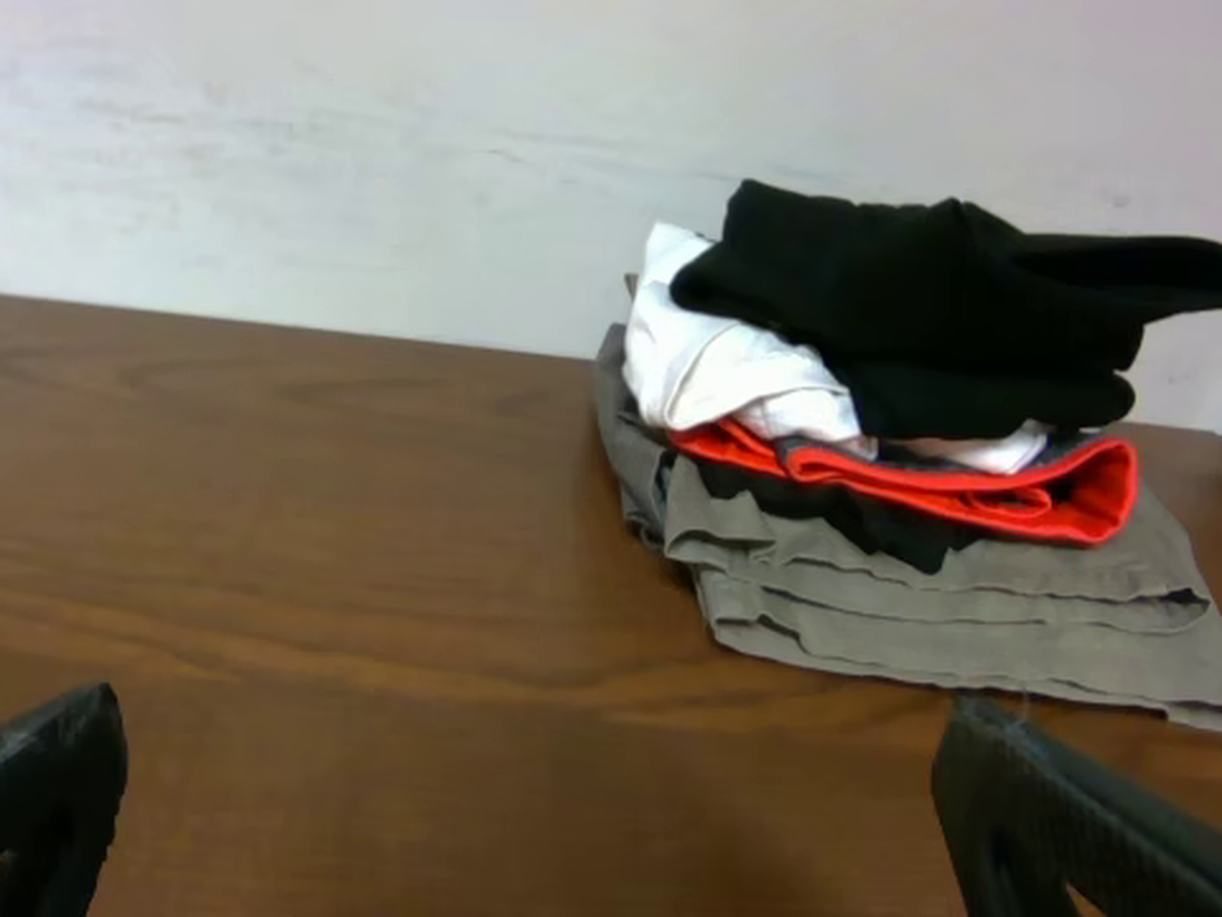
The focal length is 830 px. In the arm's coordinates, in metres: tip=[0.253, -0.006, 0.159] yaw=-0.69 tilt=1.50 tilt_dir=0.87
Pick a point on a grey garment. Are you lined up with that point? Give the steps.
Grey garment: pixel (1174, 673)
Spot straight below the gripper: below the image
Gap right in the image: about 0.284 m
Gap up in the image: about 0.197 m
Image right, in the arm's axes = (cos(yaw), sin(yaw)) = (cos(-0.69), sin(-0.69)) = (0.771, -0.637)
Image up, in the arm's axes = (-sin(yaw), cos(yaw)) = (0.637, 0.771)
Move = gap right * image right + gap up * image up = 0.284 * (0.771, -0.637) + 0.197 * (0.637, 0.771) = (0.344, -0.029) m
Goal = tip + move = (0.253, -0.006) + (0.344, -0.029) = (0.597, -0.035) m
Distance to move = sqrt(0.344^2 + (-0.029)^2) = 0.345 m
Lined up (within 0.02 m)? 0.345 >= 0.02, so no
